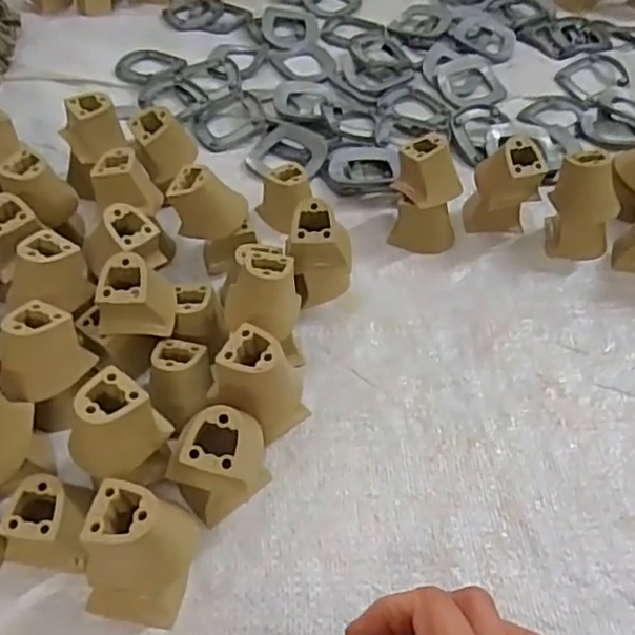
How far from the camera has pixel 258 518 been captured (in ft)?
1.181

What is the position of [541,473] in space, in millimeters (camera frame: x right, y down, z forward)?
(127, 88, 378)

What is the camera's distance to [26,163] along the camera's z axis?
1.474 feet

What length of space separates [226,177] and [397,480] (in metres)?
0.293

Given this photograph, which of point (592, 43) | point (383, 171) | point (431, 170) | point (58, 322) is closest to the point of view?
point (58, 322)

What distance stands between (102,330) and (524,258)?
0.302 metres

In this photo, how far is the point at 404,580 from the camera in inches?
13.41

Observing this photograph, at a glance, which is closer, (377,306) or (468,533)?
(468,533)

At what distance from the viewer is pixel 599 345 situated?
0.439 m

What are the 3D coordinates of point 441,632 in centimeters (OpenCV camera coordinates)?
(5.2, 13.3, 28.4)

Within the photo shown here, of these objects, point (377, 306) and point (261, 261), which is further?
point (377, 306)

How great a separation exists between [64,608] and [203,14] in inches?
23.89

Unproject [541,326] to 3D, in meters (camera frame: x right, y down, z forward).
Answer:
(0.151, 0.006, 0.450)

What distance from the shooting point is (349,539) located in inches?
13.91

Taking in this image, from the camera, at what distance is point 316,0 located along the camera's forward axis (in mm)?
742

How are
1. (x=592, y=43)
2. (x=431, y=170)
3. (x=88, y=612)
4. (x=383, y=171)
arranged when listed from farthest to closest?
(x=592, y=43) → (x=383, y=171) → (x=431, y=170) → (x=88, y=612)

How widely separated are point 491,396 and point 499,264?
119 millimetres

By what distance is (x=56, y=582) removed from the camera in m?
0.338

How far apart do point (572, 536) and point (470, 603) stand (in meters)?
0.088

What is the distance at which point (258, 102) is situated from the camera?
1.922 feet

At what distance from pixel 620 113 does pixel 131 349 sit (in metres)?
0.486

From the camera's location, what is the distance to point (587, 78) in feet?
2.106
